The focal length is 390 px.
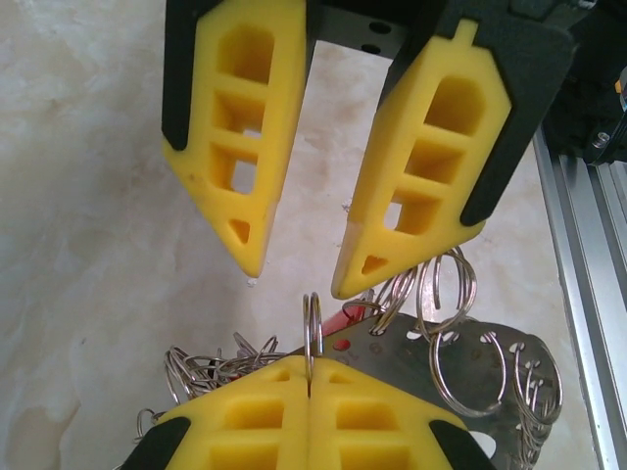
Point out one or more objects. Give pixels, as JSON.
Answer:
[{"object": "keyring", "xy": [460, 362]}]

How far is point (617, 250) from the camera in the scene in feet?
0.87

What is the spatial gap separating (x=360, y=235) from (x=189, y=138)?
4.2 centimetres

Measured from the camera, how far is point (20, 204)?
231mm

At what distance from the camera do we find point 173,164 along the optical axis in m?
0.08

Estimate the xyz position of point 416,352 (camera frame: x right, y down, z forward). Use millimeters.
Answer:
(30, 31, 103)

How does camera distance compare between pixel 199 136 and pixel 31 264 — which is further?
pixel 31 264

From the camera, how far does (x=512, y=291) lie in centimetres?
24.1

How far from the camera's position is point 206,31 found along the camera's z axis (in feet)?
0.24

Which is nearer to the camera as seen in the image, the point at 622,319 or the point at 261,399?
the point at 261,399

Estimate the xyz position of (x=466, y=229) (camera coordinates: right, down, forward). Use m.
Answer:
(0.035, -0.002, 0.084)

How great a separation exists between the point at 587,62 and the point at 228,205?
0.36m

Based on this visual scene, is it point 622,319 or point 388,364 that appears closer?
point 388,364

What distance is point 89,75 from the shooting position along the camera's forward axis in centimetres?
28.6

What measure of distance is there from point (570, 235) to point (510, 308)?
0.08m

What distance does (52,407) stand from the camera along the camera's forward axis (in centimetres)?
18.3

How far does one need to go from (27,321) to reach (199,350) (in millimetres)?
91

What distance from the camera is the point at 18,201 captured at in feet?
0.76
